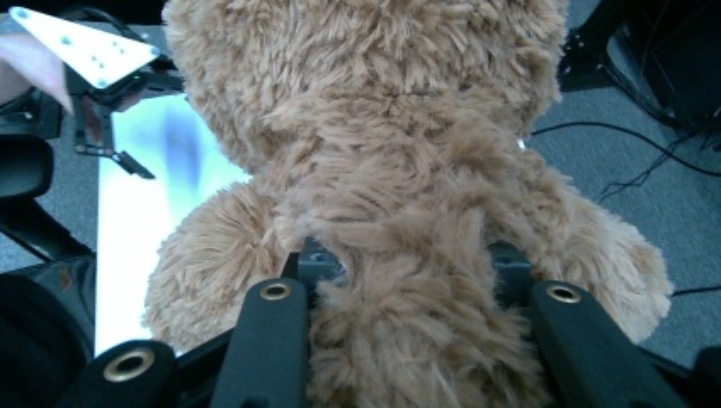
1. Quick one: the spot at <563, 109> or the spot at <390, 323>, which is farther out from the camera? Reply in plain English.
Checking the spot at <390, 323> against the spot at <563, 109>, the farther from the camera turns out to be the spot at <563, 109>.
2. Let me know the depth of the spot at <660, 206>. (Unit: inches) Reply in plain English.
From where the picture was taken, the spot at <660, 206> is about 51.7 in away.
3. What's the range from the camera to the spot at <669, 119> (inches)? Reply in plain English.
The spot at <669, 119> is at a depth of 55.6 in.
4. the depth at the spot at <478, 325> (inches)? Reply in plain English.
The spot at <478, 325> lies at roughly 2.7 in from the camera.
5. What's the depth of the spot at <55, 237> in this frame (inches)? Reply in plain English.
The camera depth at the spot at <55, 237> is 24.1 in.
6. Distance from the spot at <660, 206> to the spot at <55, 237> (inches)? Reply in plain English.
The spot at <55, 237> and the spot at <660, 206> are 68.4 in apart.
